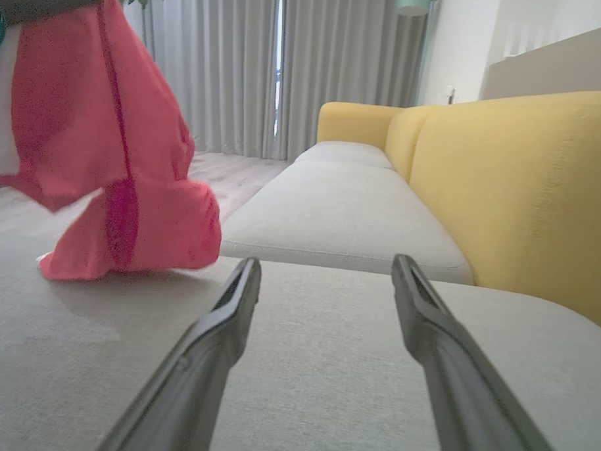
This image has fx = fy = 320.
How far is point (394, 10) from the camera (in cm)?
318.6
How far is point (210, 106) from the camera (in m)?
3.65
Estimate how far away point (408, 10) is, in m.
2.79
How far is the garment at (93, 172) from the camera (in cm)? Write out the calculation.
True span: about 23.6 cm
Edge pixels: (24, 25), (140, 270)
Span in the image = sqrt((140 - 24)^2 + (270 - 25)^2) = 271 px
Distance from the camera = focal length * true span / span in the image = 320 * 23.6 / 271 = 27.9 cm
